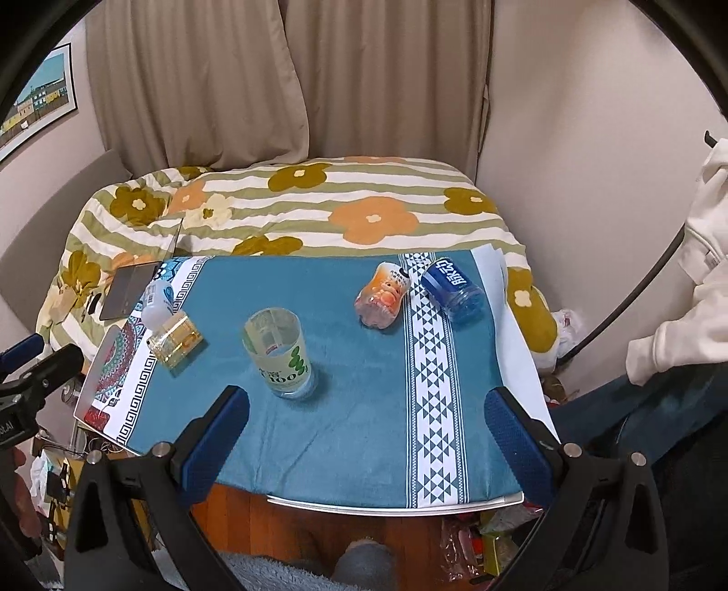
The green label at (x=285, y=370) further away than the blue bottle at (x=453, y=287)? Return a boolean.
false
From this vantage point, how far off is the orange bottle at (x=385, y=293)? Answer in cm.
approx. 36.9 centimetres
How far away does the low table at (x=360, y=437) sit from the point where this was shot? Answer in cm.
approx. 30.6 centimetres
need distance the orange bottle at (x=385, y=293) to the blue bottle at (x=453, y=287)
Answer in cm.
approx. 9.8 centimetres
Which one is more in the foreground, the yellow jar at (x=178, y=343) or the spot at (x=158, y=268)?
the yellow jar at (x=178, y=343)
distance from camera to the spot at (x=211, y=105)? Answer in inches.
approx. 39.5 inches
